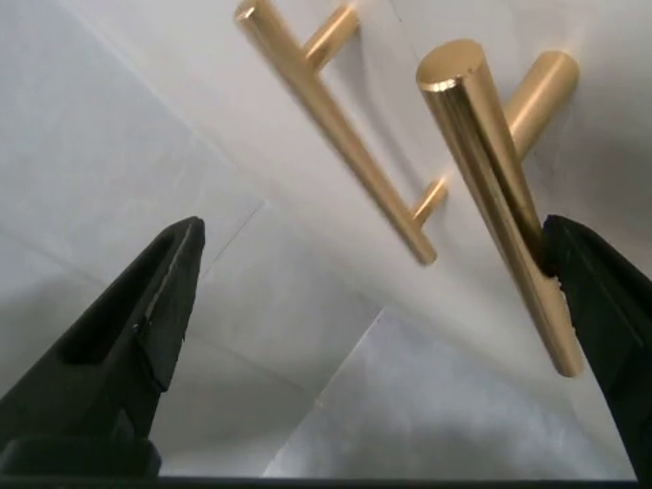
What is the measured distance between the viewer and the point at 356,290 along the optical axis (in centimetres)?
81.5

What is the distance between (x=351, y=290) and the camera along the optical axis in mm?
807

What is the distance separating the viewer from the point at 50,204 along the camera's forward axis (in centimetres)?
49.3

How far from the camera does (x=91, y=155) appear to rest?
1.640 feet

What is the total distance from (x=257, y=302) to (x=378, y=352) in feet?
0.90

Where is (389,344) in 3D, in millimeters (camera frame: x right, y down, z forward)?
(121, 188, 832)

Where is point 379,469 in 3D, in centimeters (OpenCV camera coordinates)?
(9.2, 37.8, 74.1)

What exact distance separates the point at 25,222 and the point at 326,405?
58.9cm

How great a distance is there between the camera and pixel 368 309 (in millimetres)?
844

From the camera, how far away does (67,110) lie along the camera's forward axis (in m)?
0.47

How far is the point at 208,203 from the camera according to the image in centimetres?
59.9

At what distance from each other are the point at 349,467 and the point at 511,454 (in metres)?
0.28

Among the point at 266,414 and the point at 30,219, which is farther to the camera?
the point at 266,414

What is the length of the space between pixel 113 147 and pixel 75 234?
109mm

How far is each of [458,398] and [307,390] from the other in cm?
27.1

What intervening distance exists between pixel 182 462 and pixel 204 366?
0.18 meters

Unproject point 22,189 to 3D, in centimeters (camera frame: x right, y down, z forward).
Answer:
(-31.6, -5.7, 47.4)

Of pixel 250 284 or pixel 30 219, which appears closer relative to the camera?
pixel 30 219

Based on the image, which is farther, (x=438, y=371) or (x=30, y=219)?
(x=438, y=371)

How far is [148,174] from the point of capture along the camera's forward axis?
541 mm

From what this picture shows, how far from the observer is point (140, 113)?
515 millimetres
